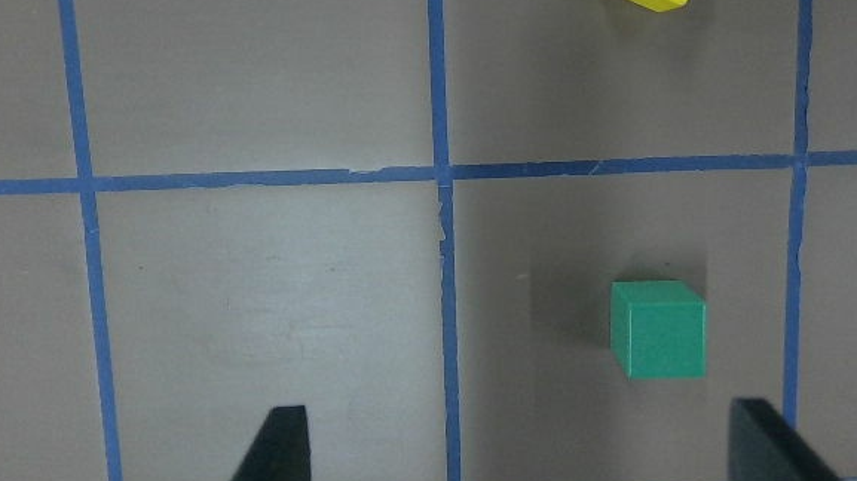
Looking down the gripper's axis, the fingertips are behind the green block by 0.262 meters.
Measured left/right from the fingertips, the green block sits 0.109 meters to the right.
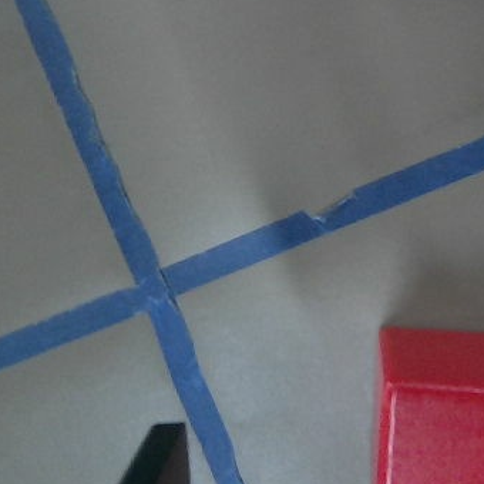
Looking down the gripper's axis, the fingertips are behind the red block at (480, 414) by 0.006 meters.
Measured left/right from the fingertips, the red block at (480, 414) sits 0.024 meters to the right.
